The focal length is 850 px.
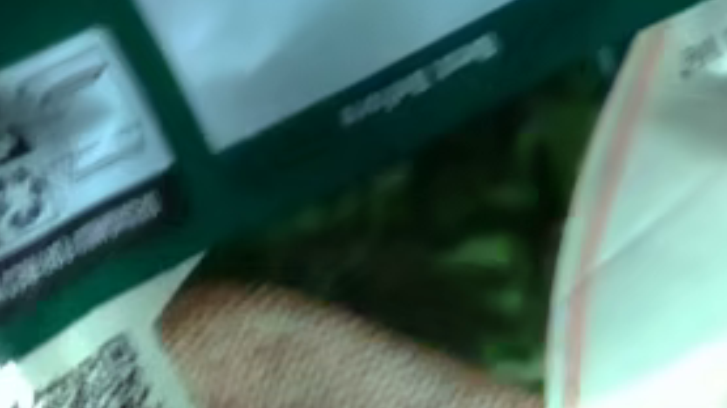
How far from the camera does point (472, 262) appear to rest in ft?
0.38

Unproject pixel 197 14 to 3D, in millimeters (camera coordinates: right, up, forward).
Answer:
(-23, 26, 120)

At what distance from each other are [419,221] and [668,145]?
0.04 meters

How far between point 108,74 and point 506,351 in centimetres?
6.7

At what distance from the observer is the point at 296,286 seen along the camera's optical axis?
4.67 inches

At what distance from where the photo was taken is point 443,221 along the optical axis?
0.12m

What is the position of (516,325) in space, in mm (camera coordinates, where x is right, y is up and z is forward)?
(21, -17, 116)

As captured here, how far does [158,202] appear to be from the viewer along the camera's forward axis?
0.399 feet

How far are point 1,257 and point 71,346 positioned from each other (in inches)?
0.63

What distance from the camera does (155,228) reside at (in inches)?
4.78

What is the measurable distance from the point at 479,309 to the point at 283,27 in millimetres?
48

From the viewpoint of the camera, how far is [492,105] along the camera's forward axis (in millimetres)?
117

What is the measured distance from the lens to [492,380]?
11.6cm

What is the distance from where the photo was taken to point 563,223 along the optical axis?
0.378 ft

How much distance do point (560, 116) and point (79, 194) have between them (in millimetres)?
66

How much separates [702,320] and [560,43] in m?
0.04

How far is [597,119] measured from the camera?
0.377 ft

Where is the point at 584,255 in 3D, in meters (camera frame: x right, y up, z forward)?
(0.031, -0.007, 0.115)
